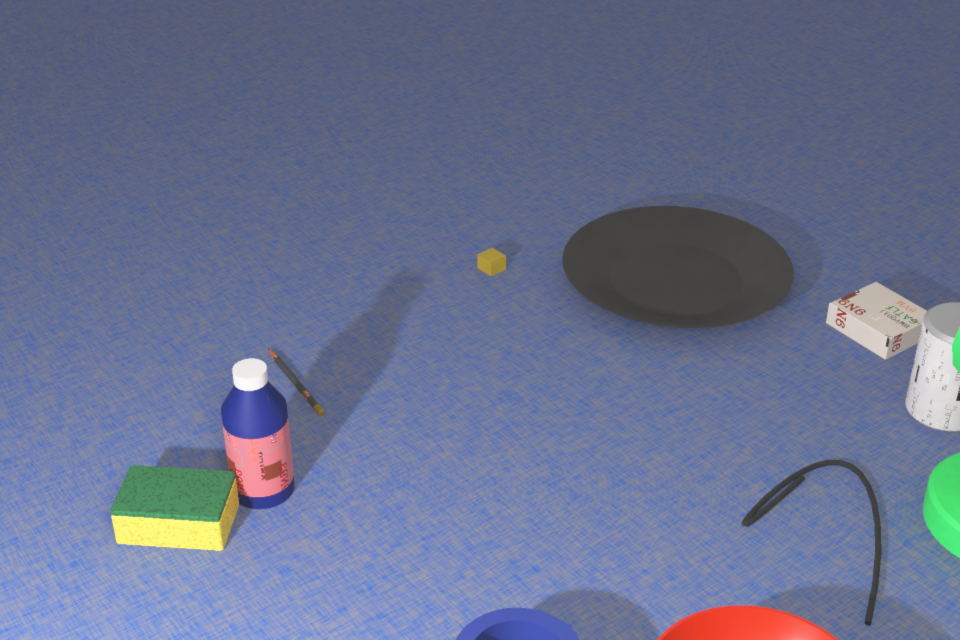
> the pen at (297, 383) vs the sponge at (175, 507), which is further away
The pen.
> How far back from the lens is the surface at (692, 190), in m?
About 1.78 m.
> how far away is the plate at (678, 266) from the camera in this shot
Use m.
About 1.62 m.
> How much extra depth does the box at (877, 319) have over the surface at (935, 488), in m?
About 0.24 m.
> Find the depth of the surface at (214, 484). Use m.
About 1.25 m.
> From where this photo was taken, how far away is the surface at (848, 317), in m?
About 1.50 m.
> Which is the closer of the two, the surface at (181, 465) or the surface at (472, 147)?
The surface at (181, 465).
